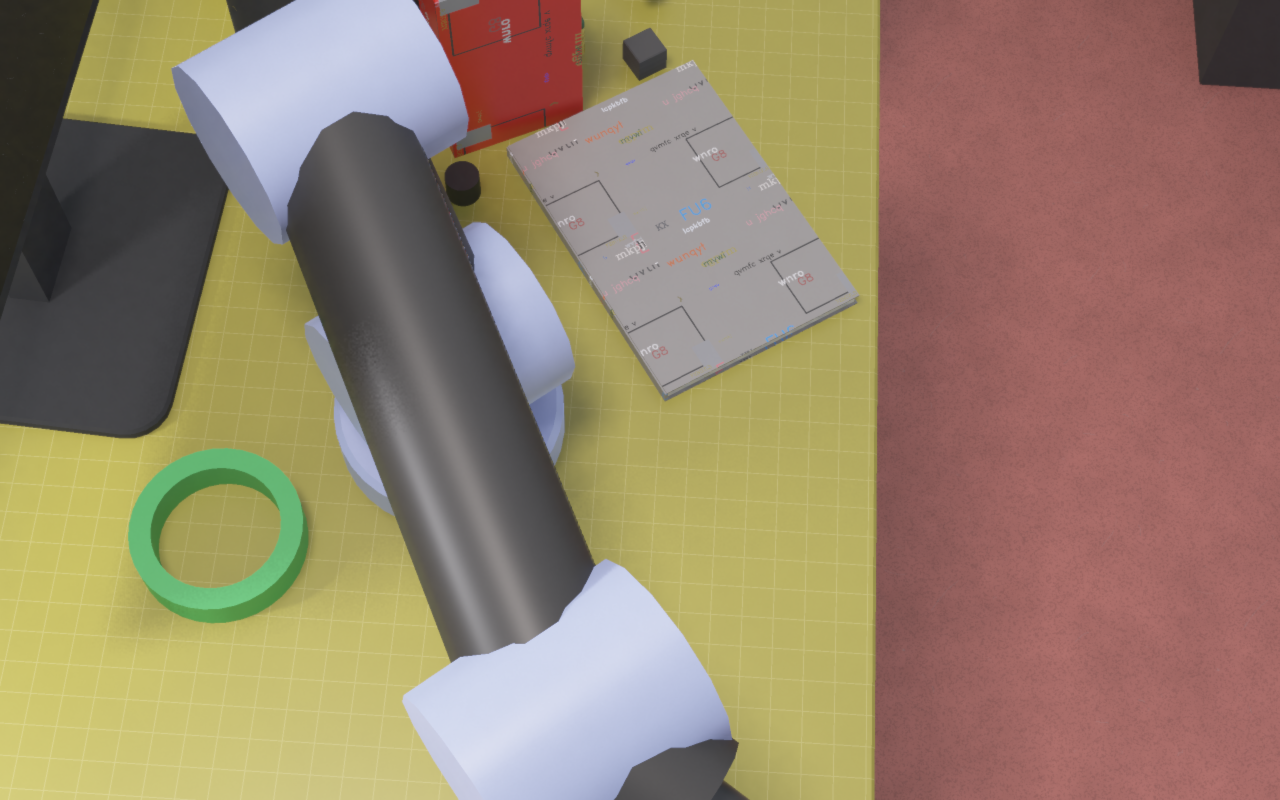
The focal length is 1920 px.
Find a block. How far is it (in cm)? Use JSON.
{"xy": [644, 54], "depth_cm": 128.3}
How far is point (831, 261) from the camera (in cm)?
122.8
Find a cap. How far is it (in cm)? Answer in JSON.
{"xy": [462, 183], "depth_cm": 123.9}
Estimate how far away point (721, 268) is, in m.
1.224
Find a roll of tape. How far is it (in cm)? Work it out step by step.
Position in the image: (194, 480)
Edge pixels: (140, 575), (297, 496)
Size in the image = sqrt((297 - 140)^2 + (575 - 496)^2) = 176 px
Real size: about 10.0 cm
Distance = focal length * real size / size in the image = 1920 * 10.0 / 176 = 109.1 cm
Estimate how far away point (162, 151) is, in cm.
125.7
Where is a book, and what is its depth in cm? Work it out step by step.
Position in the image: (681, 229)
Edge pixels: (590, 284), (769, 169)
Size in the image = sqrt((769 - 590)^2 + (284 - 169)^2) = 213 px
Real size: about 14.4 cm
Distance = focal length * real size / size in the image = 1920 * 14.4 / 213 = 129.8 cm
